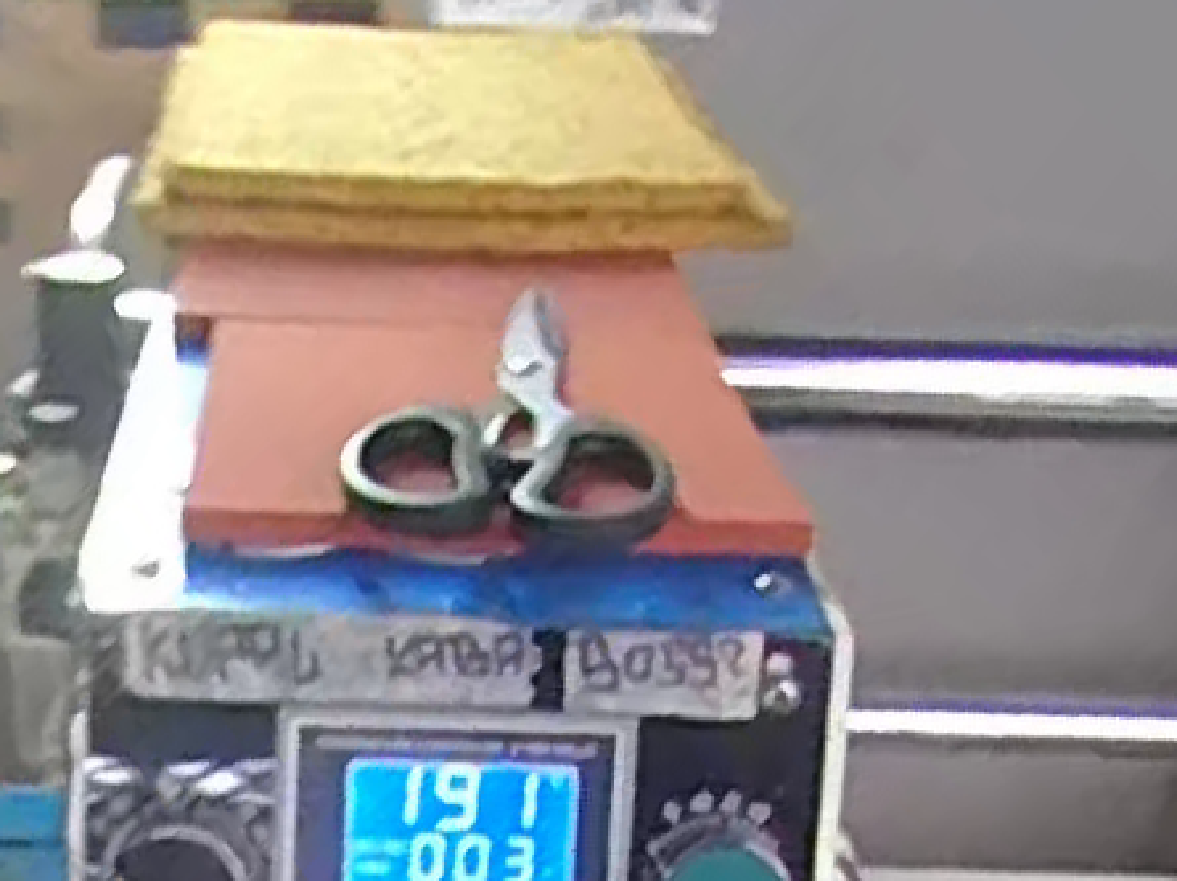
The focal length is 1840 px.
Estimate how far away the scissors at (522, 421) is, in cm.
44.5
